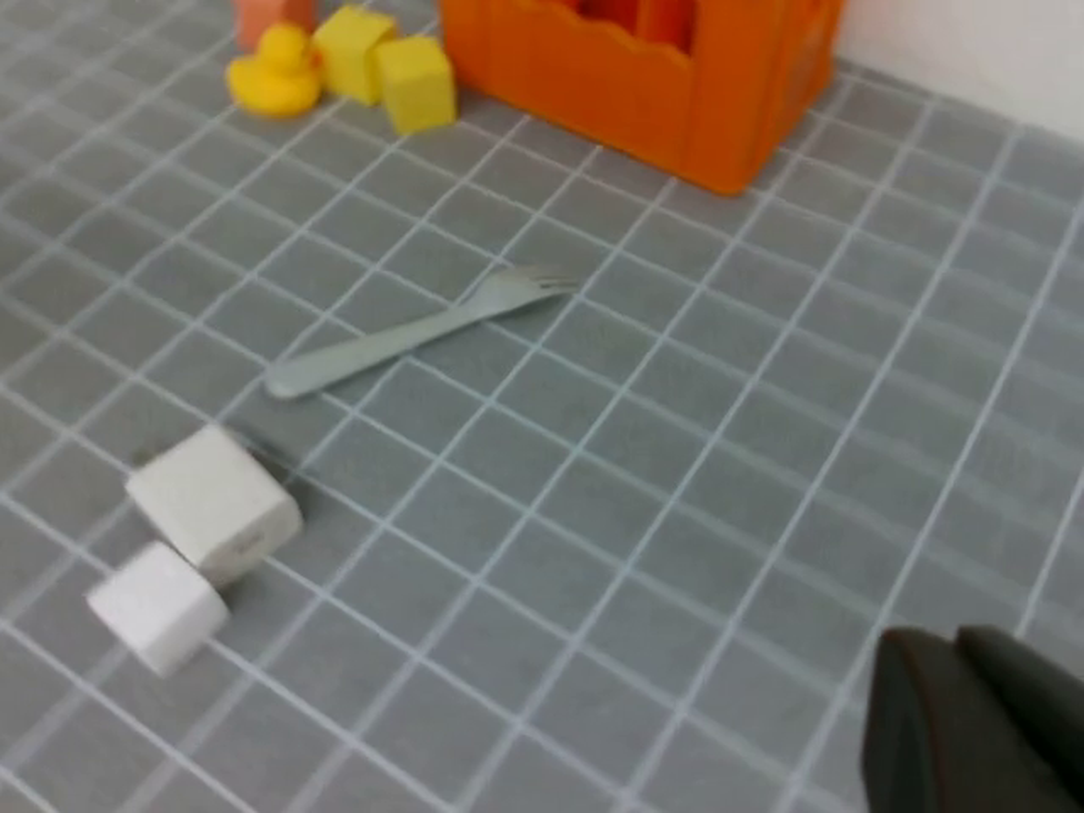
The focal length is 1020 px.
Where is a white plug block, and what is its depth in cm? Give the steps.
Pixel: (209, 498)
Opposite edges: (165, 452), (265, 556)
Size in pixels = sqrt((265 - 165)**2 + (556 - 452)**2) = 144 px
Actual size ~ 5.9 cm
Depth = focal length * actual size / size in pixels = 1020 * 5.9 / 144 = 41.8 cm
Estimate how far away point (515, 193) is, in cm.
56.2
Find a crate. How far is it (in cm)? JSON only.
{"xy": [690, 85], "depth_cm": 52.0}
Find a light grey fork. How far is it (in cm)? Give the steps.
Pixel: (514, 288)
Opposite edges: (267, 385), (558, 273)
Size in pixels = sqrt((558 - 267)**2 + (385 - 273)**2) = 312 px
Actual size ~ 15.6 cm
Depth = focal length * actual size / size in pixels = 1020 * 15.6 / 312 = 51.0 cm
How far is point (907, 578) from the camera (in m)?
0.430
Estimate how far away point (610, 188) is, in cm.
56.4
